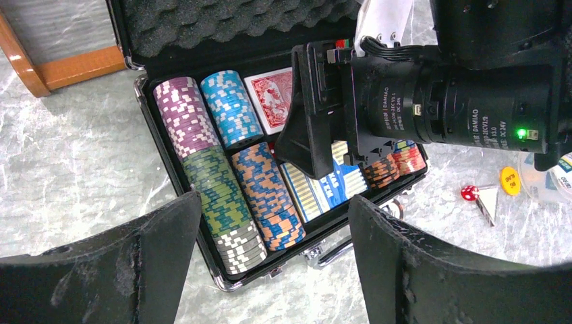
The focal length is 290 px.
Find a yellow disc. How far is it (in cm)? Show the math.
Pixel: (510, 179)
Edge pixels: (510, 166), (510, 195)
Apparent size = 195 − 166 = 29 px
True size ≈ 5.1 cm
Distance = focal length × true size / apparent size = 290 × 5.1 / 29 = 51.0 cm
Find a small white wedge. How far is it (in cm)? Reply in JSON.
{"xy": [487, 200], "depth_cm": 45.5}
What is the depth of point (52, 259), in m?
0.063
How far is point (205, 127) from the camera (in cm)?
25.5
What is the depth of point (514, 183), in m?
0.497
